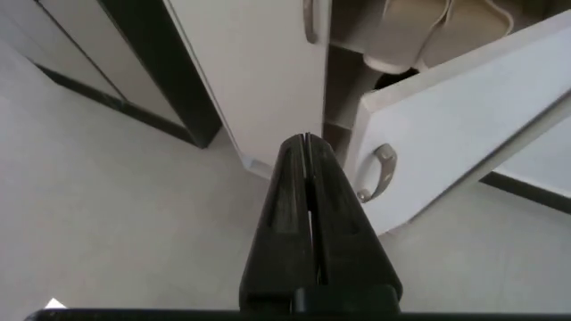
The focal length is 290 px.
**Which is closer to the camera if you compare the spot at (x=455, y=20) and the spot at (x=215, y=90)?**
The nearer one is the spot at (x=455, y=20).

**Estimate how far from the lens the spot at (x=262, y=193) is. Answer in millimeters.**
The spot at (x=262, y=193) sits about 952 mm away.

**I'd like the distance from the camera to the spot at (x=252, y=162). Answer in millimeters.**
It's 989 mm away.

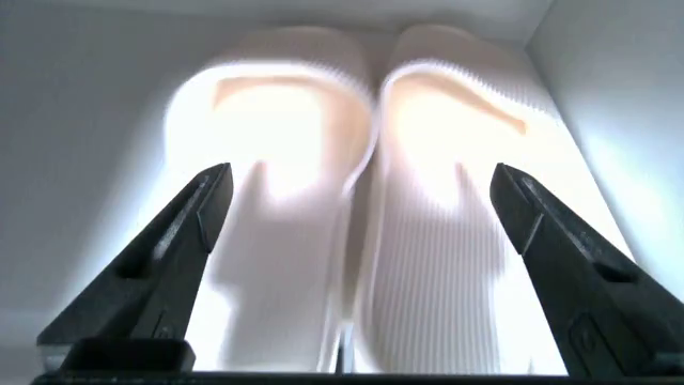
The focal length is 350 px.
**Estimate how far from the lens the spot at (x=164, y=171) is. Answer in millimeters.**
The spot at (x=164, y=171) sits about 223 mm away.

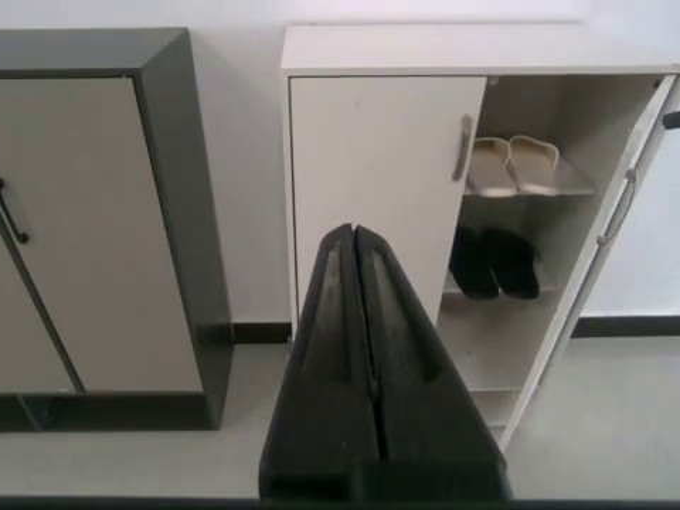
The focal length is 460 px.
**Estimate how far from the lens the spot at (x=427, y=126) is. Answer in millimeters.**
The spot at (x=427, y=126) sits about 586 mm away.

